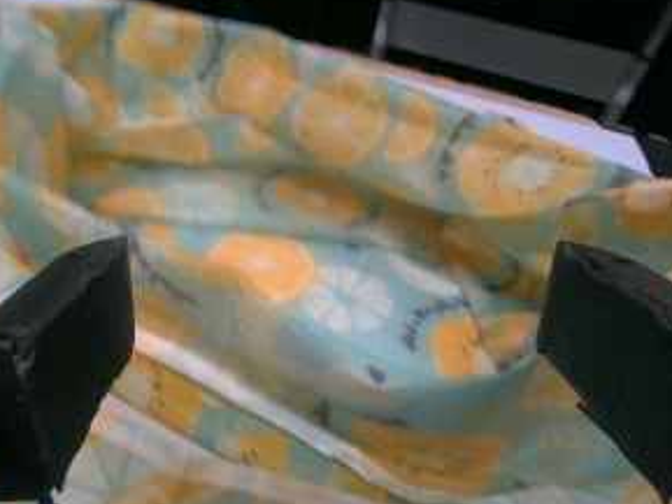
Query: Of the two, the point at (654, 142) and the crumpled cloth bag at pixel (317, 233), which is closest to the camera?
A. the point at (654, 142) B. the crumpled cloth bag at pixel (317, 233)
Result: B
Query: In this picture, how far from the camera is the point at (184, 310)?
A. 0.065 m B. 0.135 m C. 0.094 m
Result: B
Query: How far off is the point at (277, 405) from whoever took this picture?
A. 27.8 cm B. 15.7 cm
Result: B
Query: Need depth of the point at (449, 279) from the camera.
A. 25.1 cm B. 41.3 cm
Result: A
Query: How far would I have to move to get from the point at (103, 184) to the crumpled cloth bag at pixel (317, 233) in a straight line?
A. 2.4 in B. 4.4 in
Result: B
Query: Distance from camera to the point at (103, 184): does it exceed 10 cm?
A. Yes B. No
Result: A
